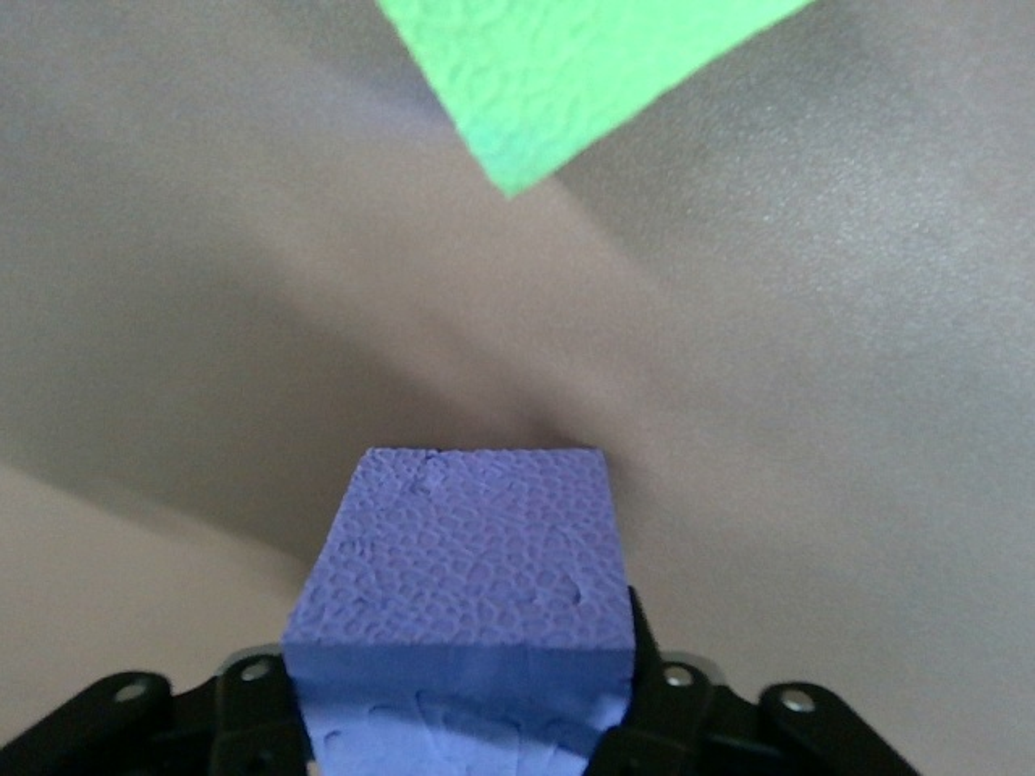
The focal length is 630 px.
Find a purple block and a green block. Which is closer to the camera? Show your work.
Purple block: pixel (458, 639), depth ~ 10.4 cm
Green block: pixel (534, 76), depth ~ 7.0 cm
Depths: 7.0 < 10.4
Closer: green block
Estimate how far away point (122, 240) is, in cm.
13.6
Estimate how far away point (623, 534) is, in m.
0.165
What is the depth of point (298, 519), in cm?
16.7
